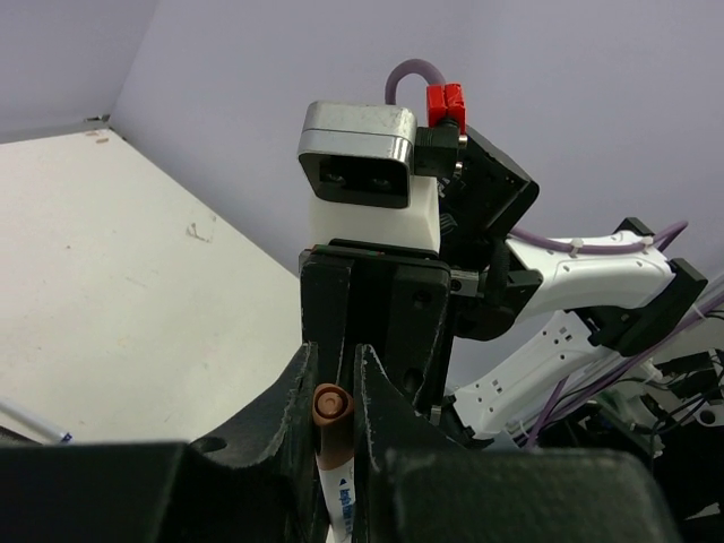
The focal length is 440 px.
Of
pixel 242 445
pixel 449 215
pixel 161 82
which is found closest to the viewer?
pixel 242 445

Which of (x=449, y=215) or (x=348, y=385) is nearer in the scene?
(x=348, y=385)

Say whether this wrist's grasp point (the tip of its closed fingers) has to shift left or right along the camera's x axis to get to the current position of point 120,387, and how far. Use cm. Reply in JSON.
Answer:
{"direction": "left", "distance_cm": 26.0}

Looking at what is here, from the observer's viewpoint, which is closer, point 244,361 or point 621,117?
point 244,361

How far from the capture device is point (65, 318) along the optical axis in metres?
0.486

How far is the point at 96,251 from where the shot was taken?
58.0 centimetres

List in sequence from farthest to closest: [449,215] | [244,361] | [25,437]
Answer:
[244,361], [25,437], [449,215]

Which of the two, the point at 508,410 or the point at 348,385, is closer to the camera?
the point at 348,385

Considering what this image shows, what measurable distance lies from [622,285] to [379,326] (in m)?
0.300

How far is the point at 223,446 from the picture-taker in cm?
6.9

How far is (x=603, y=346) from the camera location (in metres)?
0.465

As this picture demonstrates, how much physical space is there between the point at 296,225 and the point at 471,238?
0.637 meters

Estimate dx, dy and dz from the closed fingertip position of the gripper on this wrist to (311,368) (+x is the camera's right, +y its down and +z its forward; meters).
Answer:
(-0.007, 0.001, -0.030)

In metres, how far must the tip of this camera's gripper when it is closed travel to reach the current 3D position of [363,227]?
0.061

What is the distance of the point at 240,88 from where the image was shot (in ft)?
2.550

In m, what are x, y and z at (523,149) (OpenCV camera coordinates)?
(0.248, -0.201, 0.707)

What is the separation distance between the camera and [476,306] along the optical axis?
290 millimetres

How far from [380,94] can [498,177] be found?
1.839 feet

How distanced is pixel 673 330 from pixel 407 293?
1.296ft

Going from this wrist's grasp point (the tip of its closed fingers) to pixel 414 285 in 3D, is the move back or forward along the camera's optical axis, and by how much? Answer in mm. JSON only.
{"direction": "forward", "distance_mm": 22}

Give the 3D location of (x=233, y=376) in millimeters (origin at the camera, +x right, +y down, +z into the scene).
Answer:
(-178, 133, 579)

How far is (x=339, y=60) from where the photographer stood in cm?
72.5

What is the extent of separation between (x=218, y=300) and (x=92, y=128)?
42.7cm

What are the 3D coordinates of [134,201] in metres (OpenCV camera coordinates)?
(-0.375, -0.116, 0.698)

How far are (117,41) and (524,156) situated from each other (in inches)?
27.43

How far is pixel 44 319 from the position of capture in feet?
1.547

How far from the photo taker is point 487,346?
87.8 centimetres
